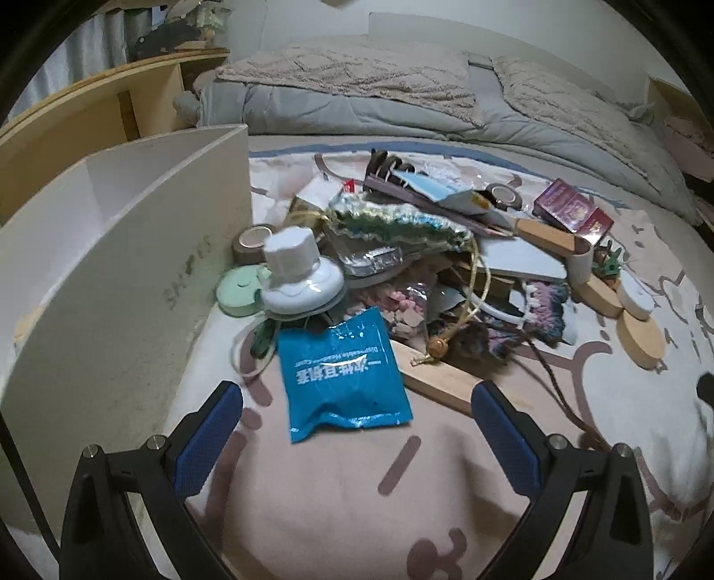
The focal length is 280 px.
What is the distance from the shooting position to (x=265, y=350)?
6.48 inches

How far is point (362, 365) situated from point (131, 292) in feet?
0.404

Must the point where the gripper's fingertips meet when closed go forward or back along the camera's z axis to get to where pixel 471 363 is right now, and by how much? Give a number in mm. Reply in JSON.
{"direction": "forward", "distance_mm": 25}

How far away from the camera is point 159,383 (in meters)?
0.127

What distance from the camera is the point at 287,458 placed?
12.0cm

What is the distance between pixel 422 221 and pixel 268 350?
11.9 cm

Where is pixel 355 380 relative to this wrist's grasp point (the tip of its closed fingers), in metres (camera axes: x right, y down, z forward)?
(0.001, 0.003, 0.003)

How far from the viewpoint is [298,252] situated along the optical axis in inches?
5.42

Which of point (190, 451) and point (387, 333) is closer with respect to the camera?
point (190, 451)

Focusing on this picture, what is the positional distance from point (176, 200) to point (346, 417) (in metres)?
0.150

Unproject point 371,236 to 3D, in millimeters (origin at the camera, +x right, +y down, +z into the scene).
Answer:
(9, -38, 145)

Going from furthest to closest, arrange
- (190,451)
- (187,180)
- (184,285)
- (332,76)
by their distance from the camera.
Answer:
(332,76)
(184,285)
(187,180)
(190,451)

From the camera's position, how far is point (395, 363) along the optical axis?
14.1cm

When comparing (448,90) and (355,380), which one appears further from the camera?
(448,90)

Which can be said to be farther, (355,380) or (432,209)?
(432,209)

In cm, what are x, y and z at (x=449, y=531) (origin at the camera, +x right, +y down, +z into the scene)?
(4.5, 10.7, 9.1)

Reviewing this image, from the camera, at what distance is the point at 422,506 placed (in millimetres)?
102

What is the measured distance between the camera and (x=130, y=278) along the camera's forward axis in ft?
0.316

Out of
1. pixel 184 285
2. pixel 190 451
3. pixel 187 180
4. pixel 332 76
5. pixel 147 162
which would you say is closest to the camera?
pixel 190 451

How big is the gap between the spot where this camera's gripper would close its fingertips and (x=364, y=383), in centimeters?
0.7

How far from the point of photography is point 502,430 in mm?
78

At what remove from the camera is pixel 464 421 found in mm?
132

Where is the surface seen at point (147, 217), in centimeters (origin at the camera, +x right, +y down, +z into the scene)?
(-10.1, -4.3, 10.0)

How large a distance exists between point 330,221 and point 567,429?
19.1cm

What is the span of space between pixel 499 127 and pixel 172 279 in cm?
74.9

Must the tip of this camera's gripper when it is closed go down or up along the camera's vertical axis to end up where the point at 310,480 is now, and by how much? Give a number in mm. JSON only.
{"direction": "down", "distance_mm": 51}

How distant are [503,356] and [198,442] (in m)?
0.151
